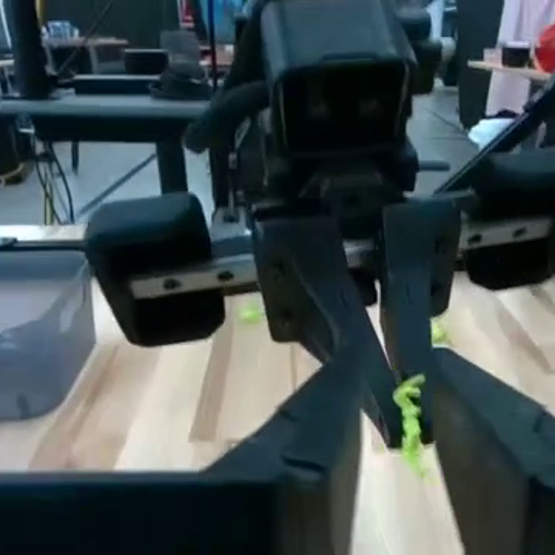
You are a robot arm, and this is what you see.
[INFO] the trinket seen at (410,415) separation from fingertips: 0.036 meters
